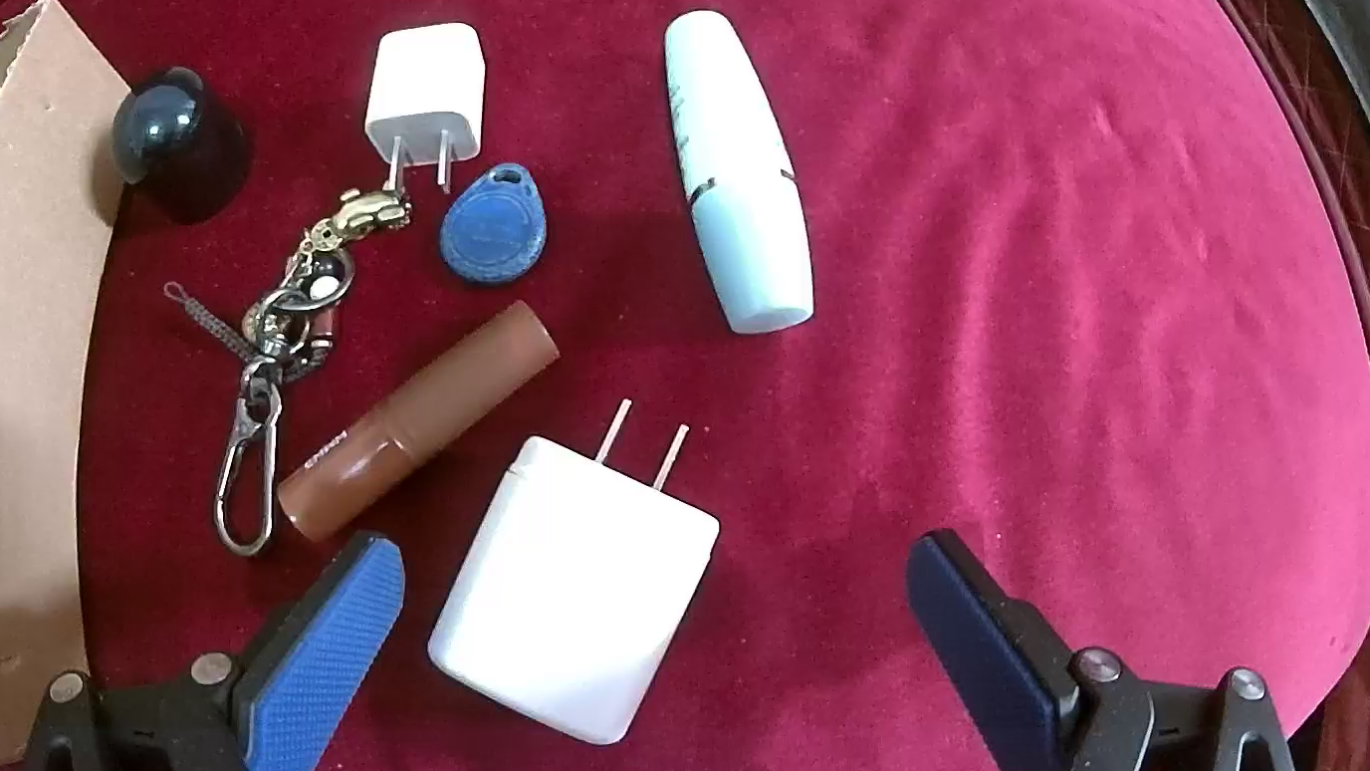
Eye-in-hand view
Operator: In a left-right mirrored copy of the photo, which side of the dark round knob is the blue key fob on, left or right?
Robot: left
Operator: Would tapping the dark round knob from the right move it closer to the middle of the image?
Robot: no
